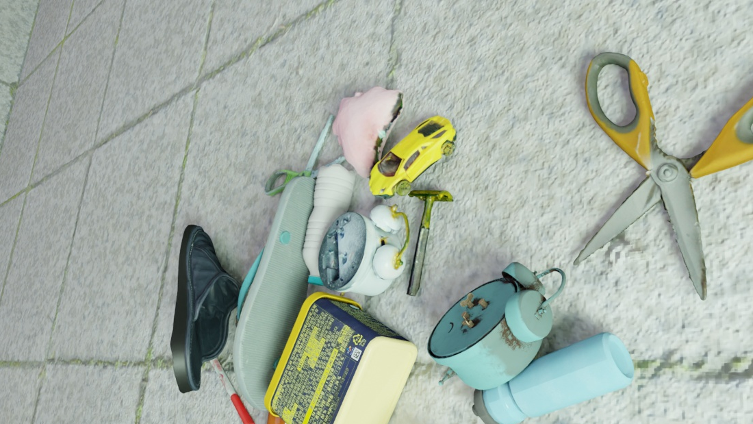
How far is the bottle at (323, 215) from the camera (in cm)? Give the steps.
Edge pixels: (338, 163), (315, 283)
Real size: about 13.8 cm
Size in the image = sqrt((338 - 315)^2 + (283 - 163)^2) = 122 px
Focal length: about 630 px
Distance from the camera = focal length * real size / size in the image = 630 * 13.8 / 122 = 71.3 cm
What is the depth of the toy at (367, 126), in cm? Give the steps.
Edge pixels: (396, 89), (357, 173)
Real size: about 10.4 cm
Size in the image = sqrt((396 - 357)^2 + (173 - 89)^2) = 93 px
Distance from the camera = focal length * real size / size in the image = 630 * 10.4 / 93 = 70.5 cm
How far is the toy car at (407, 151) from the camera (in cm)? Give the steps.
Edge pixels: (373, 194), (451, 123)
Real size: about 10.7 cm
Size in the image = sqrt((451 - 373)^2 + (194 - 123)^2) = 105 px
Distance from the camera = focal length * real size / size in the image = 630 * 10.7 / 105 = 64.2 cm
